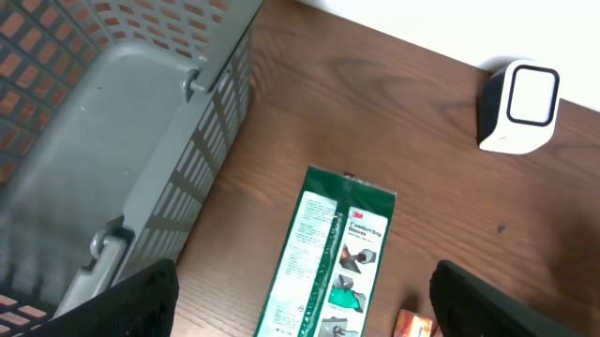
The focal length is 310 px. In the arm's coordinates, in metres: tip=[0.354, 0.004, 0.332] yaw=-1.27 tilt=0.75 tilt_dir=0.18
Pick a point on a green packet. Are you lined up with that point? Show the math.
Green packet: at (333, 253)
Where the gripper would land if lowered straight down: (272, 261)
Gap right in the image ≈ 0.084 m
Gap up in the image ≈ 0.012 m
Image right, in the arm's axes = (cos(yaw), sin(yaw)) = (cos(-1.27), sin(-1.27)) = (0.296, -0.955)
Image up, in the arm's axes = (-sin(yaw), cos(yaw)) = (0.955, 0.296)
Move = gap right · image right + gap up · image up = 0.084 · (0.296, -0.955) + 0.012 · (0.955, 0.296) = (0.036, -0.077) m
New position = tip + move = (0.354, 0.004) + (0.036, -0.077) = (0.390, -0.073) m
Length of the move = √(0.036² + (-0.077)²) = 0.085 m
Lined up (within 0.02 m)? 0.085 ≥ 0.02, so no
